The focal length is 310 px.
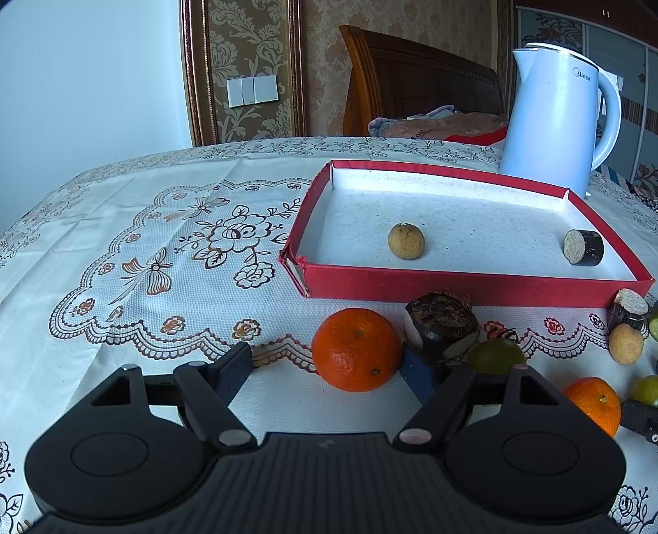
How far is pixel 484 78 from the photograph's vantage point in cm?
171.0

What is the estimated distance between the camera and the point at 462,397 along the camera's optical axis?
0.07m

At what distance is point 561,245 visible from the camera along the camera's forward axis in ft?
0.83

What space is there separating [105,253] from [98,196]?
232mm

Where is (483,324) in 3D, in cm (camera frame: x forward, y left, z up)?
(18.1, -10.4, -3.4)

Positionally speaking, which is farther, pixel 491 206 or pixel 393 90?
pixel 393 90

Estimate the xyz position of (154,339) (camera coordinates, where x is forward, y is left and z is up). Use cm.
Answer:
(17.6, 11.2, -4.3)

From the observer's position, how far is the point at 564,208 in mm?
307

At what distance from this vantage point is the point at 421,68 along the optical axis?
121.7 cm

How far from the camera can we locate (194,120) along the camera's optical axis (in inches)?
29.42

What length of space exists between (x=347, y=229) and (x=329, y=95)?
1.04m

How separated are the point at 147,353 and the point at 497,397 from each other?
0.19 metres

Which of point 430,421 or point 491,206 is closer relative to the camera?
point 430,421

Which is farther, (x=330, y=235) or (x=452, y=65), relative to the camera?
(x=452, y=65)

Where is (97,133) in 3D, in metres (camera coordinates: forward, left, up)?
(0.646, 0.665, 0.410)

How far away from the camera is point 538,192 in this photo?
31.0 cm

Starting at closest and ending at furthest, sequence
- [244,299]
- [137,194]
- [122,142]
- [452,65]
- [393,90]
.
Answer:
[244,299], [137,194], [122,142], [393,90], [452,65]

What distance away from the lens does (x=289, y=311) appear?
19.6 centimetres

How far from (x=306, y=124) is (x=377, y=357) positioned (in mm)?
1125

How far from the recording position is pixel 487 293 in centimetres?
18.3

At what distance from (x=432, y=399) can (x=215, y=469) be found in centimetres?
5.7

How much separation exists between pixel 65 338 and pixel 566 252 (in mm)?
445

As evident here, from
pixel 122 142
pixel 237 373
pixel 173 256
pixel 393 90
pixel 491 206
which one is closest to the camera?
pixel 237 373
